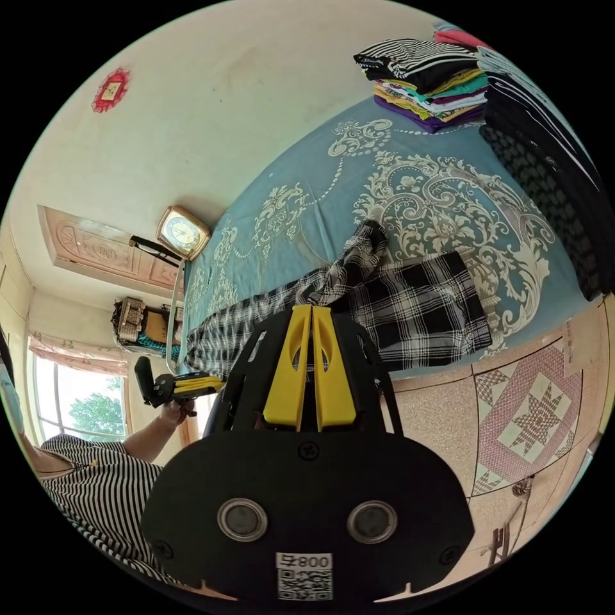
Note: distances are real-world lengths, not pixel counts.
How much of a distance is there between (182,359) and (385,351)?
1123 mm

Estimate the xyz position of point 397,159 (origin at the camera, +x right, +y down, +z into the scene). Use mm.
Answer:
(207, -363, 307)

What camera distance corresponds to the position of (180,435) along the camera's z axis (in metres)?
2.061

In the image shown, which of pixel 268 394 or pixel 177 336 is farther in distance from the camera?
pixel 177 336

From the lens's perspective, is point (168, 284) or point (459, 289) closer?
point (459, 289)

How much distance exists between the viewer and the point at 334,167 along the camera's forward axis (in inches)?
17.13

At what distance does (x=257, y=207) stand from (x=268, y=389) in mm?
783

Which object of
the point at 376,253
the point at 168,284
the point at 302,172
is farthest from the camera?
the point at 168,284

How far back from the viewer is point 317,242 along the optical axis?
16.17 inches

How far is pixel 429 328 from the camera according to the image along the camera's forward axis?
225 mm

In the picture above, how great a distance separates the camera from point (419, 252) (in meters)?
0.259

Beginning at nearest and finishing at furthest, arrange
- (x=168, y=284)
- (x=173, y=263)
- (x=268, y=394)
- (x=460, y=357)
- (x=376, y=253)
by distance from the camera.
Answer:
(x=268, y=394), (x=460, y=357), (x=376, y=253), (x=173, y=263), (x=168, y=284)

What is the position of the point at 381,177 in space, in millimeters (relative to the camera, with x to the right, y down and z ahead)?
(163, -309, 328)

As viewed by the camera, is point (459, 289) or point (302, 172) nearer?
point (459, 289)

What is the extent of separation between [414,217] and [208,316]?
81.8cm

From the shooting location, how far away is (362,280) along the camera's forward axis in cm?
29.6

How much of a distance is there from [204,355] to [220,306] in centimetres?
22.4

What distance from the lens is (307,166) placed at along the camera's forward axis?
20.17 inches

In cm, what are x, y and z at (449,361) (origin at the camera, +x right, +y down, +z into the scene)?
(19.7, 7.0, 20.5)

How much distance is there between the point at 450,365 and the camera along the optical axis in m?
0.214

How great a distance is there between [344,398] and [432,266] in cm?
25.5

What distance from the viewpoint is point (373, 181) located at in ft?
1.117

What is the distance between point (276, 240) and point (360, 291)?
1.109ft
